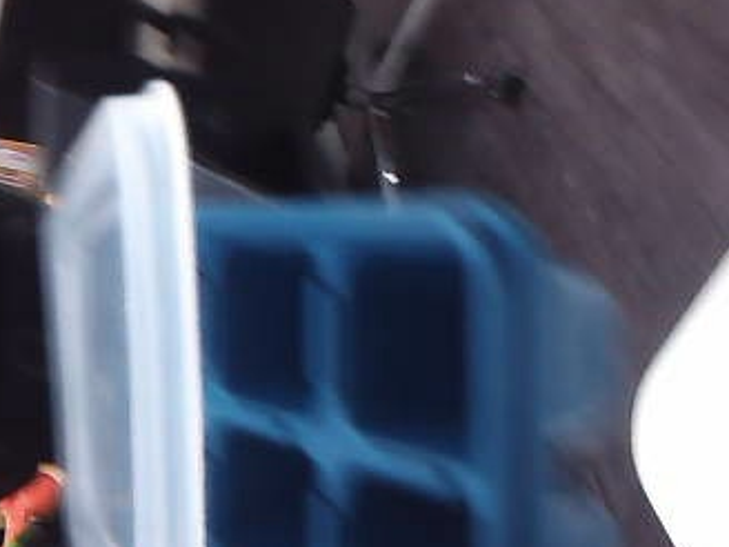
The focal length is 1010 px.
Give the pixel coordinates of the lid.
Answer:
(127, 405)

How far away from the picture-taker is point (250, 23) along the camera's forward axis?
6.387ft

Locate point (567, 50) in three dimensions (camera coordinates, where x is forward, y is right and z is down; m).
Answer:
(1.936, 0.374, -0.414)

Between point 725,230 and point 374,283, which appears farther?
point 725,230

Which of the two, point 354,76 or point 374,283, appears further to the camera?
point 354,76

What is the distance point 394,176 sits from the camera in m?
2.27

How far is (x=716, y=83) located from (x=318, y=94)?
2.577ft

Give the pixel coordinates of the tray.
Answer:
(383,450)

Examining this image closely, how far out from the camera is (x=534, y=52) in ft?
6.70

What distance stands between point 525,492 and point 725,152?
58.55 inches

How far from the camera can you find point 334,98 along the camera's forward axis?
6.974 feet

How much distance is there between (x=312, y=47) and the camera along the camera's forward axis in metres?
2.01

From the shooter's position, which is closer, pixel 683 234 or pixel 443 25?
pixel 683 234

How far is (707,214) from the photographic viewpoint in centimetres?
151.2

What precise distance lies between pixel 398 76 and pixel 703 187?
3.306 ft

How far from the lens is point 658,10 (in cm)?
171.6

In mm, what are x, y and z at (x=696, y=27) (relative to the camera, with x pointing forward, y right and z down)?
(1619, 504, -375)

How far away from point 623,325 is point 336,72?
0.81 metres

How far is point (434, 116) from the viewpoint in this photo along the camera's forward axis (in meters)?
2.38
